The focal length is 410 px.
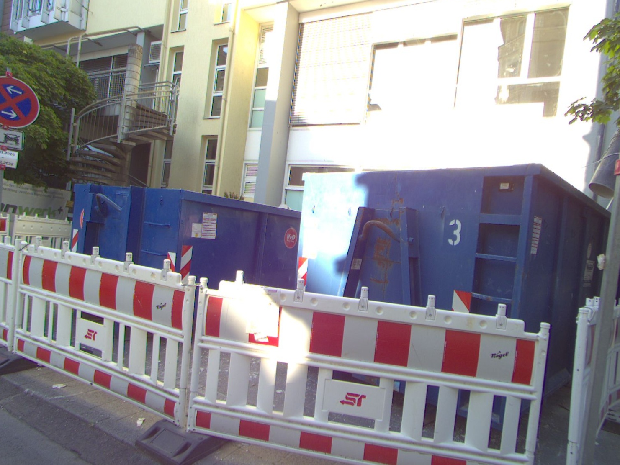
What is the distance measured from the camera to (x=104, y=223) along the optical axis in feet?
17.6

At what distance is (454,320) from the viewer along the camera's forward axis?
326 centimetres

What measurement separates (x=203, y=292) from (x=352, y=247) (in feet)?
6.54

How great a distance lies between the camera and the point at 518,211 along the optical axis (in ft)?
10.4

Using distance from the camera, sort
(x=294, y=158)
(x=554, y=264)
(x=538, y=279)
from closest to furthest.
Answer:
(x=538, y=279) < (x=554, y=264) < (x=294, y=158)

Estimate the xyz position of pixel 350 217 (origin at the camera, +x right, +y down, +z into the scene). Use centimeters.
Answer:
(40, -15, 411)

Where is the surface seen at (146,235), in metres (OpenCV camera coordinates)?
(-1.89, 0.04, 4.83)

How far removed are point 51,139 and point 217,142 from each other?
479 centimetres

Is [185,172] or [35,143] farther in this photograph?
[185,172]

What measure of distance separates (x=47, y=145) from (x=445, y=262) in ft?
34.0

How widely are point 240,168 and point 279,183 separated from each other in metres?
1.63

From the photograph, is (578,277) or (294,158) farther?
(294,158)

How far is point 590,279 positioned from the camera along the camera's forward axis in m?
4.95

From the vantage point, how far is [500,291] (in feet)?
10.6

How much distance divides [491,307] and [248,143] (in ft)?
35.9

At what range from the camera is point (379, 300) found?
380 cm

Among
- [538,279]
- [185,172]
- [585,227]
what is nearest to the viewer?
[538,279]

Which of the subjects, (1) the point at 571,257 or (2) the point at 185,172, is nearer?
(1) the point at 571,257

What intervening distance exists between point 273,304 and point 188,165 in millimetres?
8514

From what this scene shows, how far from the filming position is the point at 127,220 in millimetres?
4726

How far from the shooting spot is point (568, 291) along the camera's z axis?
4.19 meters

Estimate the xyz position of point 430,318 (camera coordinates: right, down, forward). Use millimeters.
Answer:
(1015, 698, 3447)

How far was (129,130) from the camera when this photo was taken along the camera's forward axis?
1100cm
